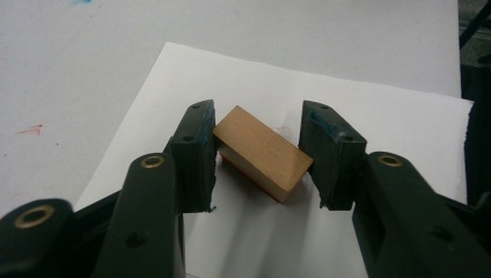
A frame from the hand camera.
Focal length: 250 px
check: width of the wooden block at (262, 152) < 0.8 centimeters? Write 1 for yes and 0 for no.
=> 0
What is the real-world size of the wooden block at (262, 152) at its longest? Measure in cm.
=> 3.3
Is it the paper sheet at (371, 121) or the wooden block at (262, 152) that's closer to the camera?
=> wooden block
